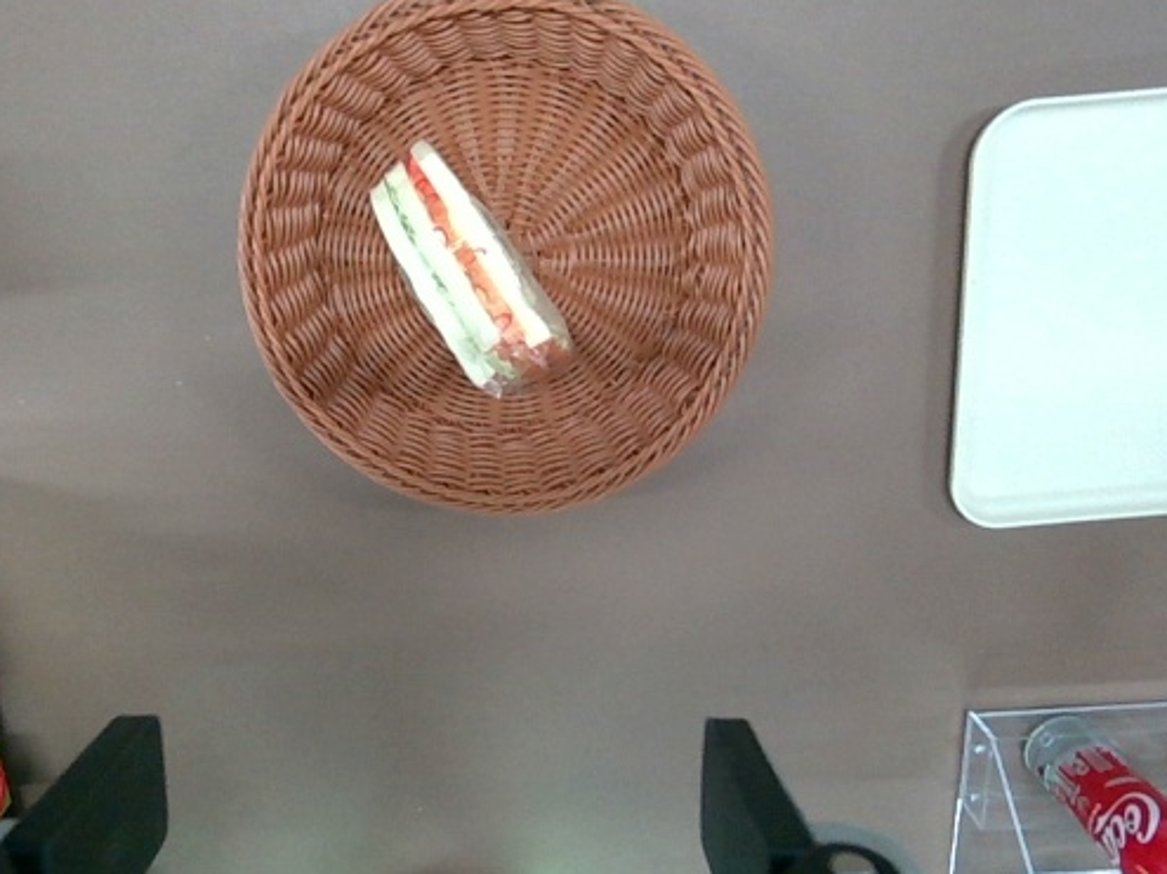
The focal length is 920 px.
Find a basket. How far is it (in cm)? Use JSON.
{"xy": [578, 118], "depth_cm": 52.0}
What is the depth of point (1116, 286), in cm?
56.0
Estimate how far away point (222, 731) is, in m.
0.657
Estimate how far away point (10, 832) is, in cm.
11.4
